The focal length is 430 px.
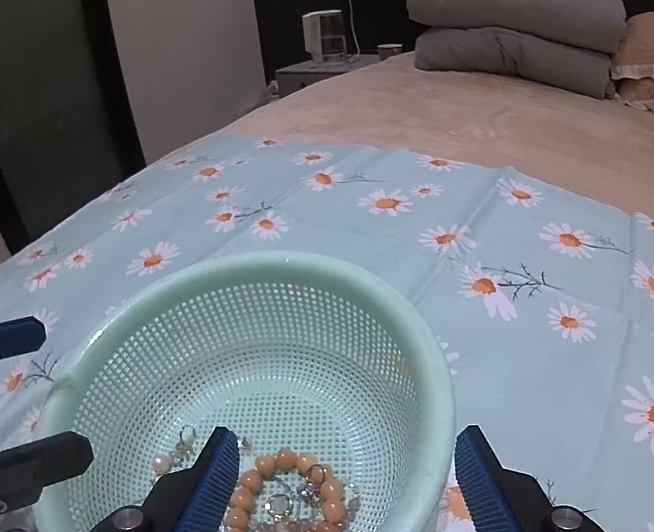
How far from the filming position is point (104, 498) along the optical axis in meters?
0.18

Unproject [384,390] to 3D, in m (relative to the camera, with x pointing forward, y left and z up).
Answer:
(0.222, -0.031, -0.067)

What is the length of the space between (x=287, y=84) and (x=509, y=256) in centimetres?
149.3

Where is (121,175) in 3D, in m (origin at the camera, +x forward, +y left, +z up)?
(1.636, 0.864, 0.408)

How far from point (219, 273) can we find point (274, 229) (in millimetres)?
184

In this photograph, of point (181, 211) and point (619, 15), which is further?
point (619, 15)

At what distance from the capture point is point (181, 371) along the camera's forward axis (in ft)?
0.86

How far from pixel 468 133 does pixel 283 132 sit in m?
0.32

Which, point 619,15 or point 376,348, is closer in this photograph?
point 376,348

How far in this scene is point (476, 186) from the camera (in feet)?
1.54

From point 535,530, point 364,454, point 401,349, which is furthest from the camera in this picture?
point 364,454

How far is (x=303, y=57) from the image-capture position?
192.8 cm

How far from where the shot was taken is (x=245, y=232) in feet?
1.38

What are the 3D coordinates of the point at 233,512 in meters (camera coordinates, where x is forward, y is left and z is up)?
(0.190, 0.050, -0.125)

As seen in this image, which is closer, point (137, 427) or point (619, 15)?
point (137, 427)

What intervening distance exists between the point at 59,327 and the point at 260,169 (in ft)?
1.13

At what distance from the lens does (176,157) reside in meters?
0.70

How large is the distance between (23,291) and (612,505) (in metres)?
0.58

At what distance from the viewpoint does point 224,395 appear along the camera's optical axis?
263 millimetres

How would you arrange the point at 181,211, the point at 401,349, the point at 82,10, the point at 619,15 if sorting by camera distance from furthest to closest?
the point at 82,10 → the point at 619,15 → the point at 181,211 → the point at 401,349

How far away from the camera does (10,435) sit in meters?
0.24

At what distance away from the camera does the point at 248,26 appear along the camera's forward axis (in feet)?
6.29

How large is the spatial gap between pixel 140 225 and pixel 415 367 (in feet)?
1.38
